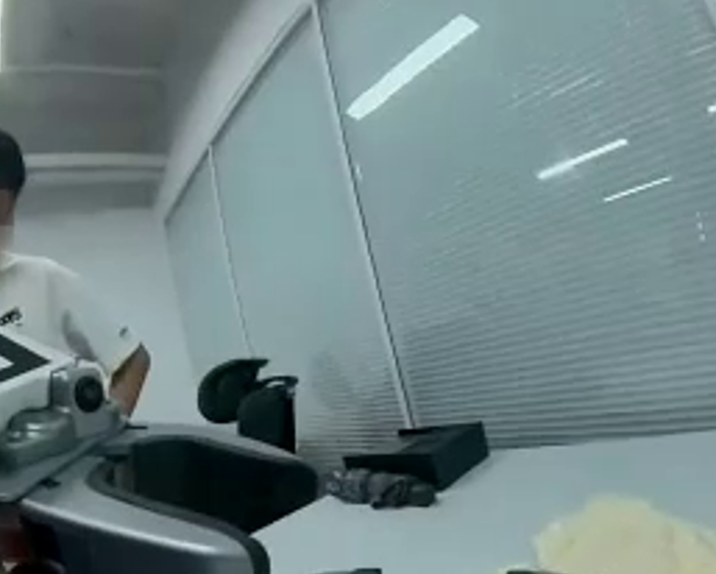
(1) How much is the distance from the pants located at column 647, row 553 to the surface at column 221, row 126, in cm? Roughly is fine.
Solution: around 226 cm
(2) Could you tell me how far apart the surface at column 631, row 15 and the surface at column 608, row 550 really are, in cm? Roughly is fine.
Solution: around 94 cm
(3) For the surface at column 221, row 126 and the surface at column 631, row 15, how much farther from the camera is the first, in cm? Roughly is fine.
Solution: around 140 cm
